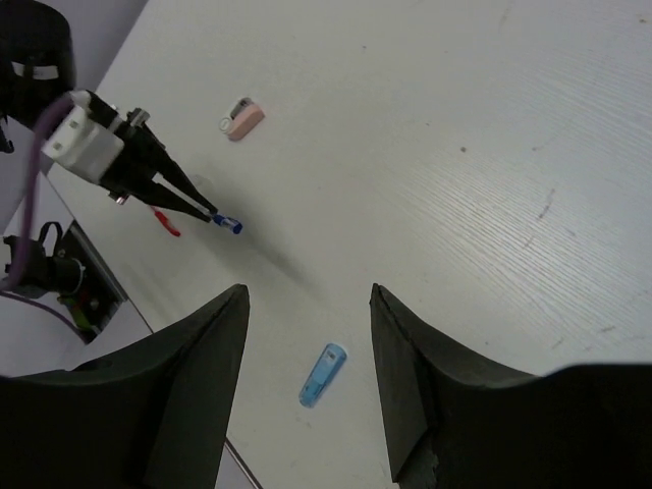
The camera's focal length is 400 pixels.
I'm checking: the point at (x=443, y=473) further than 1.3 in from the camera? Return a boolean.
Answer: True
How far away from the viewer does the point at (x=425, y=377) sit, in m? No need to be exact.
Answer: Around 0.07 m.
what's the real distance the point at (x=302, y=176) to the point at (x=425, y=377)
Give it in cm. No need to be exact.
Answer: Around 50 cm.
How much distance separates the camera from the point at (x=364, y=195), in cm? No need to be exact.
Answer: Around 50 cm.
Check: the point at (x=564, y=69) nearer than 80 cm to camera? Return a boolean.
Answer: True
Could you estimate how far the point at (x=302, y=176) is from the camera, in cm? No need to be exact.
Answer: Around 55 cm.
